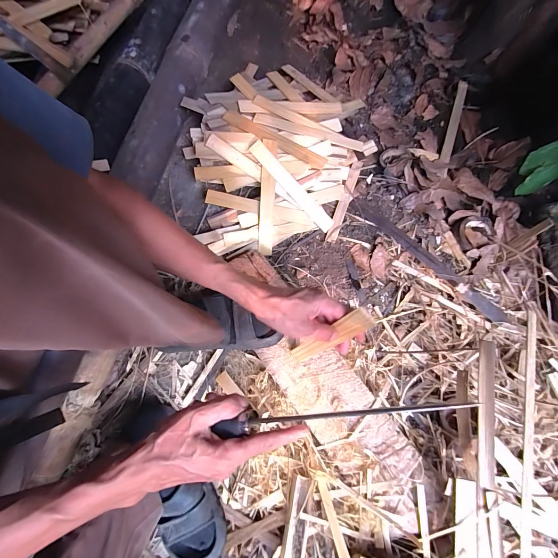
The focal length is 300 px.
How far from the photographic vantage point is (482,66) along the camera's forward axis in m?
0.757

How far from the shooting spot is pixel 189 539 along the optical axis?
46.9 centimetres

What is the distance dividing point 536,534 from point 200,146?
2.904 feet

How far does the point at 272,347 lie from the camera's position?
0.535m

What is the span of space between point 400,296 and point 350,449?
0.989 ft

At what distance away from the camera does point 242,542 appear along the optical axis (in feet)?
1.548

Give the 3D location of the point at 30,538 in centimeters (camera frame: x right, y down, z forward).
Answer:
(-19.8, 20.7, 24.0)

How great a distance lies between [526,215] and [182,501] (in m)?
0.853

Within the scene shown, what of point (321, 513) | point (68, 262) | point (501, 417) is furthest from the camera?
point (501, 417)

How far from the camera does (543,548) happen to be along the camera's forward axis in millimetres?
478

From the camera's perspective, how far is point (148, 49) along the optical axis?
26.21 inches

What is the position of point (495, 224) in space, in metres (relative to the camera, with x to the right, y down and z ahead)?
(0.477, -0.119, 0.664)

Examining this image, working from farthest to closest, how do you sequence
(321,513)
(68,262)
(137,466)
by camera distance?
(321,513) → (137,466) → (68,262)

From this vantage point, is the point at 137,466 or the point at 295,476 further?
the point at 295,476

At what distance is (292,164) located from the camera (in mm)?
610

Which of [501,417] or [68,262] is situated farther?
[501,417]

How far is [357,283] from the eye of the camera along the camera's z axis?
615mm

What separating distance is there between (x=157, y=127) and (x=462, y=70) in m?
0.787

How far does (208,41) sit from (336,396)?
0.876 metres

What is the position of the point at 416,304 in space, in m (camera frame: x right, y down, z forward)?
(0.274, 0.051, 0.603)

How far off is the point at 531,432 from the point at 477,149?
62.5 cm

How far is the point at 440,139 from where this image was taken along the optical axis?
737 mm

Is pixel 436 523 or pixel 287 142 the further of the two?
pixel 287 142
